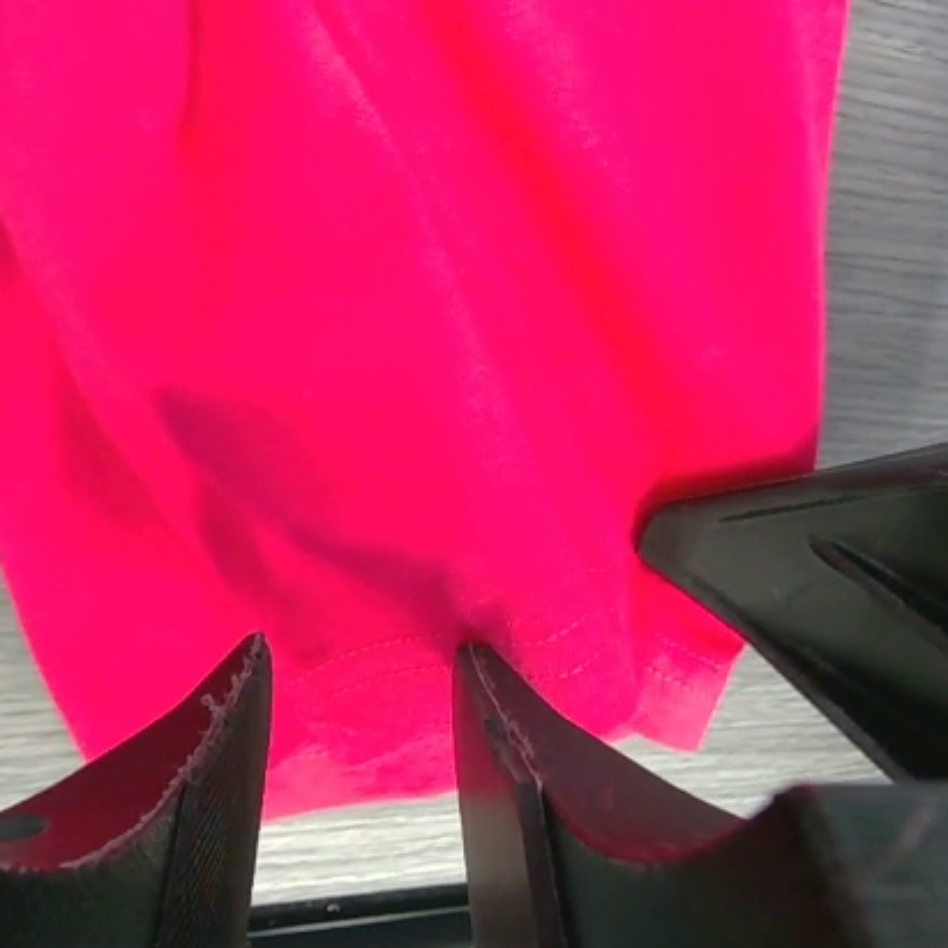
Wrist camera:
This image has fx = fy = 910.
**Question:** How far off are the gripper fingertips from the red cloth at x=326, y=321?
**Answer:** 5.6 cm

